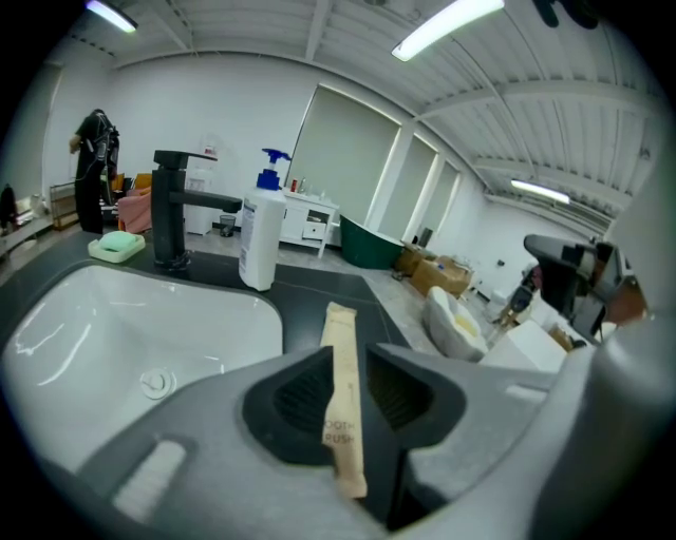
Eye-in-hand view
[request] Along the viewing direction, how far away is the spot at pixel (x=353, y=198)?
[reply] It's about 2.66 m away.
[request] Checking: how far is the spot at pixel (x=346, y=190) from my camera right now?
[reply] Its depth is about 2.55 m.
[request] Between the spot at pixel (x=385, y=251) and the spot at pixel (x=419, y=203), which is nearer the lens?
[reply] the spot at pixel (x=385, y=251)
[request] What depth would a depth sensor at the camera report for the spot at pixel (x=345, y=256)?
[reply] It's about 2.50 m away.
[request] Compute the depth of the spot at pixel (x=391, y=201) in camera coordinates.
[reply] I'd say 2.85 m.
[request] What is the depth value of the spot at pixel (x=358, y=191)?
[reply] The camera is 2.63 m from the spot at pixel (x=358, y=191).
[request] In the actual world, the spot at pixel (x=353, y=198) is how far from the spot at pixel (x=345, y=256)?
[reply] Best guess: 1.06 m.
